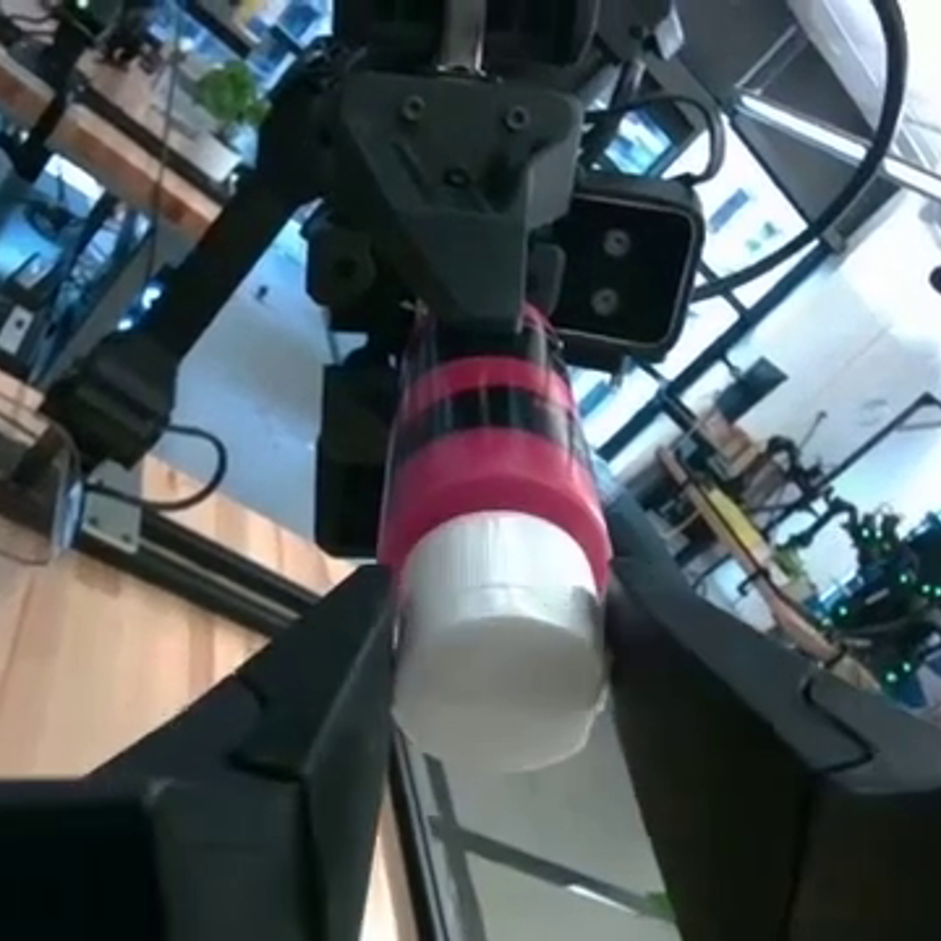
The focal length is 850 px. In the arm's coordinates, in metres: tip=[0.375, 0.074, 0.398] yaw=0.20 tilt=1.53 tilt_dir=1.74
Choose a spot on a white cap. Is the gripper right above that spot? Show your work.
White cap: pixel (492, 688)
Spot straight below the gripper: (517, 609)
Offset right in the image ≈ -0.001 m
Offset up in the image ≈ -0.012 m
Image right, in the arm's axes = (cos(yaw), sin(yaw)) = (cos(0.20), sin(0.20)) = (0.980, 0.199)
Image up, in the arm's axes = (-sin(yaw), cos(yaw)) = (-0.199, 0.980)
Move = offset right × image right + offset up × image up = -0.001 × (0.980, 0.199) + (-0.012) × (-0.199, 0.980) = (0.001, -0.012) m
Target = tip + move = (0.375, 0.074) + (0.001, -0.012) = (0.376, 0.062) m
Length of the move = √(0.001² + (-0.012)²) = 0.012 m
Lined up (within 0.02 m)? 0.012 < 0.02, so yes
